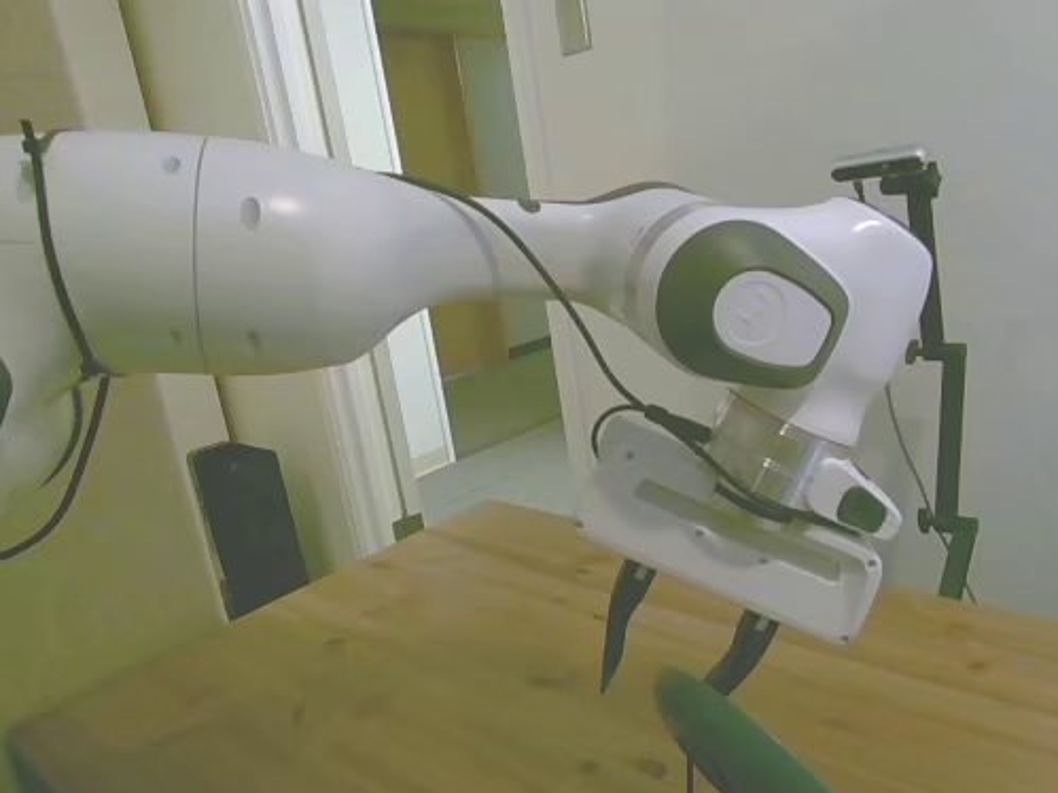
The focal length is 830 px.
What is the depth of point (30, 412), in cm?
35.7
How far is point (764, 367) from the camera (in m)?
0.44
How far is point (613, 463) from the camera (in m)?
0.52
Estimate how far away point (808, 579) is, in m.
0.52
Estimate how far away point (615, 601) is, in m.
0.54
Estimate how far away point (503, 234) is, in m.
0.50
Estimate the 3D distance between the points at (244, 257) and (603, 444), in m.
0.25
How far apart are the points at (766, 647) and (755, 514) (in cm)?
10.1
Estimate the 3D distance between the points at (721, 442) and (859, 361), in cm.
9.3
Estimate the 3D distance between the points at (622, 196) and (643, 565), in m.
0.24
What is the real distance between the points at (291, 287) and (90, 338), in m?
0.08
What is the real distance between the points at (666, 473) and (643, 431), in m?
0.03
